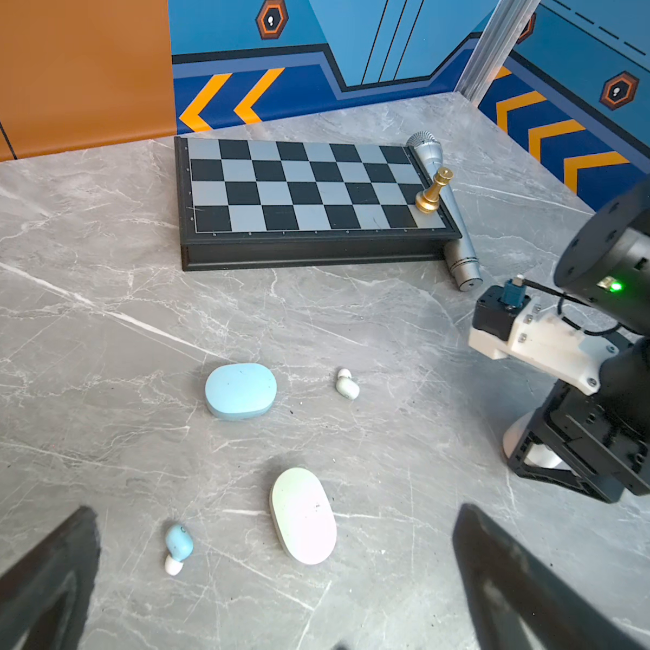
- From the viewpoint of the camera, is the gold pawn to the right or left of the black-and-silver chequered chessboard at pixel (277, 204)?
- Right.
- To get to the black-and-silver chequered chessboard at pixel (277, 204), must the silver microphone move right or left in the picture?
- Left.
